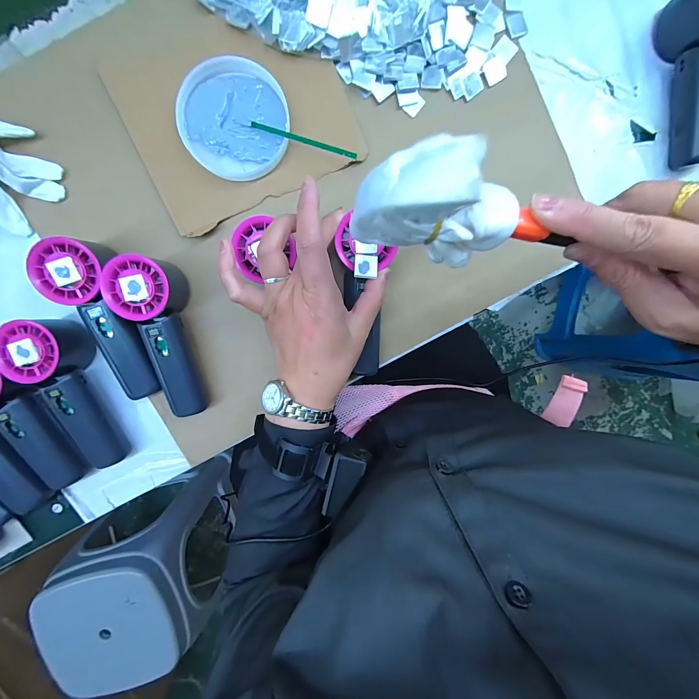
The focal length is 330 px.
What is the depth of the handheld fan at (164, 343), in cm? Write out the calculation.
Endpoints: (116, 255), (208, 406)
Actual span ≈ 17.2 cm
Apparent span = √((208 − 116)² + (406 − 255)²) = 177 px
Depth = focal length × actual span / apparent span = 330 × 17.2 / 177 = 32.1 cm
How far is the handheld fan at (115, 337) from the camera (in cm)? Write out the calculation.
Endpoints: (34, 244), (160, 390)
Actual span ≈ 18.5 cm
Apparent span = √((160 − 34)² + (390 − 244)²) = 193 px
Depth = focal length × actual span / apparent span = 330 × 18.5 / 193 = 31.6 cm
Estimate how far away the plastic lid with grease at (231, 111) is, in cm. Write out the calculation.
Endpoints: (232, 55), (232, 181)
Actual span ≈ 11.9 cm
Apparent span = 181 − 55 = 126 px
Depth = focal length × actual span / apparent span = 330 × 11.9 / 126 = 31.2 cm
